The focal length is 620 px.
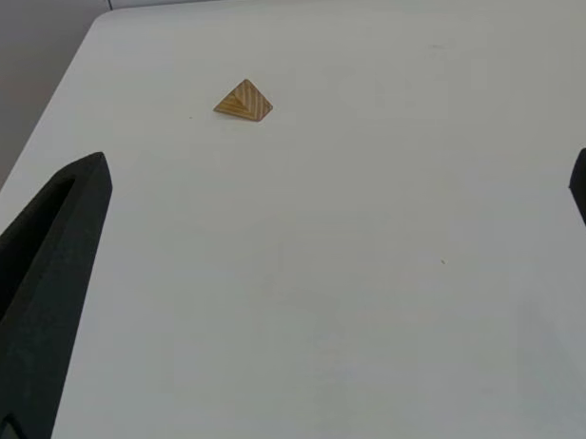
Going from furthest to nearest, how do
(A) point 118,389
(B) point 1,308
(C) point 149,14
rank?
(C) point 149,14
(A) point 118,389
(B) point 1,308

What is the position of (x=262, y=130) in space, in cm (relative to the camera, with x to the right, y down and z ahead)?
(-2.5, -7.4, 50.9)

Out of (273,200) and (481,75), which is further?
(481,75)

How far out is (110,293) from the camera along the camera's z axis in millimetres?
392

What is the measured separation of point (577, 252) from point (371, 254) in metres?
0.130

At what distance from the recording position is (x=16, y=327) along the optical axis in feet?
0.256

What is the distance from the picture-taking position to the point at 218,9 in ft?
2.286

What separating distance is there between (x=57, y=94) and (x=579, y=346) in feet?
1.609

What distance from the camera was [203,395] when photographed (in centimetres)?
33.3

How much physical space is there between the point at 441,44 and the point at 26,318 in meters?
0.574

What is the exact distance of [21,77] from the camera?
792mm

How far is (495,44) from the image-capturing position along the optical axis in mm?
585

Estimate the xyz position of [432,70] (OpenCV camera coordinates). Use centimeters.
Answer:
(12.8, -13.7, 55.8)

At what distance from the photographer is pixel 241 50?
61.6 cm

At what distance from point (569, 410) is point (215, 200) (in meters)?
0.265

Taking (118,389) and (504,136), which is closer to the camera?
(118,389)

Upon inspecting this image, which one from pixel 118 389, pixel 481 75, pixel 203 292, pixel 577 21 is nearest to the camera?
pixel 118 389

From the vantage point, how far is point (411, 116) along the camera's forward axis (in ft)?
1.668

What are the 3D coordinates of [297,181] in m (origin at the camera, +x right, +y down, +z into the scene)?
(0.003, -0.028, 0.457)

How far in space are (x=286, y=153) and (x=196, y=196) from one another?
0.080 m

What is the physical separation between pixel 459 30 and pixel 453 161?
21.6cm

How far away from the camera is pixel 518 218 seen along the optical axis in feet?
1.349

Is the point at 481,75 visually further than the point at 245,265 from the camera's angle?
Yes
